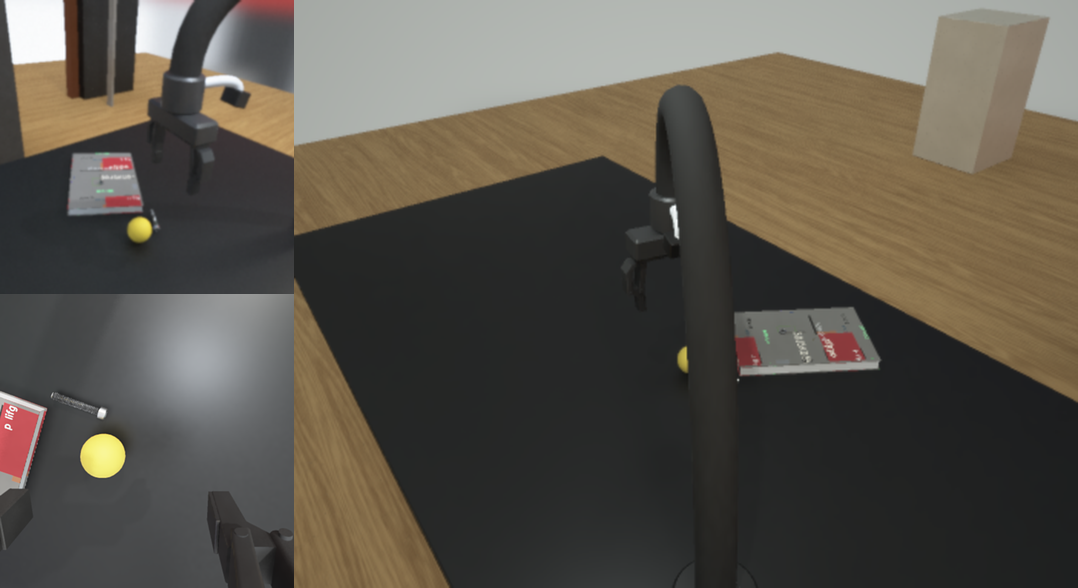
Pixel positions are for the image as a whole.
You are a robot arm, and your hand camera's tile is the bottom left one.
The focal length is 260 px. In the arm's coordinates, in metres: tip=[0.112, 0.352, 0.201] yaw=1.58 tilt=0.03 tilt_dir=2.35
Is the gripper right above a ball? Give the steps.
Ball: at (102, 455)
Spot straight below the gripper: (143, 424)
Error right in the picture ≈ -0.034 m
Error up in the picture ≈ -0.020 m
Picture right, in the arm's axes = (cos(yaw), sin(yaw)) = (cos(1.58), sin(1.58)) = (-0.009, 1.000)
Picture up, in the arm's axes = (-sin(yaw), cos(yaw)) = (-1.000, -0.009)
Move = error right * picture right + error up * picture up = -0.034 * (-0.009, 1.000) + (-0.020) * (-1.000, -0.009) = (0.020, -0.034) m
New position = tip + move = (0.112, 0.352) + (0.020, -0.034) = (0.132, 0.318) m
Distance to move = sqrt(0.020^2 + (-0.034)^2) = 0.039 m
Lined up (within 0.02 m)? 0.039 >= 0.02, so no
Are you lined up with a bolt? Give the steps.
Bolt: at (80, 405)
Spot straight below the gripper: (143, 424)
Error right in the picture ≈ -0.061 m
Error up in the picture ≈ 0.021 m
Picture right, in the arm's axes = (cos(yaw), sin(yaw)) = (cos(1.58), sin(1.58)) = (-0.009, 1.000)
Picture up, in the arm's axes = (-sin(yaw), cos(yaw)) = (-1.000, -0.009)
Move = error right * picture right + error up * picture up = -0.061 * (-0.009, 1.000) + 0.021 * (-1.000, -0.009) = (-0.020, -0.061) m
New position = tip + move = (0.112, 0.352) + (-0.020, -0.061) = (0.092, 0.291) m
Distance to move = sqrt((-0.020)^2 + (-0.061)^2) = 0.064 m
Lined up (within 0.02 m)? 0.064 >= 0.02, so no
